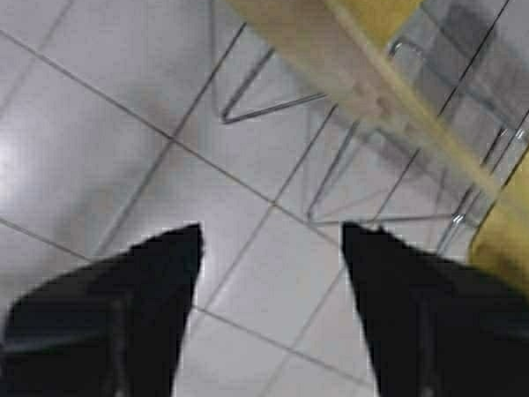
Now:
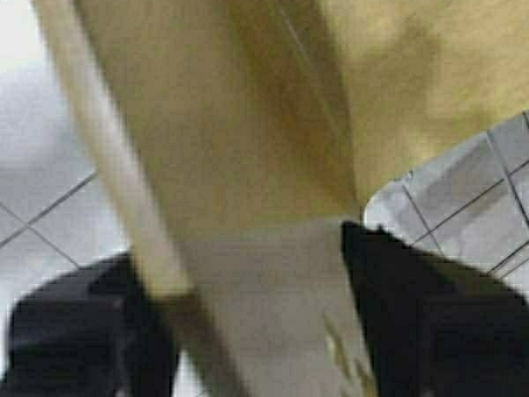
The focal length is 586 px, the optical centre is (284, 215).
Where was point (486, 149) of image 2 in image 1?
[425, 74]
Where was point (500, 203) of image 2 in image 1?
[454, 115]
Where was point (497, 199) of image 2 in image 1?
[451, 112]
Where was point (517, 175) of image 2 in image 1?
[458, 87]
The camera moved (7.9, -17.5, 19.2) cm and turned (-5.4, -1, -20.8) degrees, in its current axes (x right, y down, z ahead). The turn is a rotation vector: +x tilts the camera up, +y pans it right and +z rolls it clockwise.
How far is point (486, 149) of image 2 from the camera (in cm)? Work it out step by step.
Same point in image 1: (425, 74)
Lens distortion: small
Without the rotation = (425, 74) rotated by (5.4, 1, 20.8) degrees = (491, 78)
Shift in y = 78 - 149 = -71 px
Pixels from centre = 78 - 215 = -137 px
Depth = (focal length * move down - pixels from centre * move ahead) / shift = (586 * (-17.5) - (-137) * 19.2) / (-71) = (-10255 - (-2630.4)) / (-71) = -7624.6 / (-71) = 107.4 cm
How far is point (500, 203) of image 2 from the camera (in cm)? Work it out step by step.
Same point in image 1: (454, 115)
Lens distortion: small
Without the rotation = (454, 115) rotated by (5.4, 1, 20.8) degrees = (503, 128)
Shift in y = 128 - 203 = -75 px
Pixels from centre = 128 - 215 = -87 px
Depth = (focal length * move down - pixels from centre * move ahead) / shift = (586 * (-17.5) - (-87) * 19.2) / (-75) = (-10255 - (-1670.4)) / (-75) = -8584.6 / (-75) = 114.5 cm
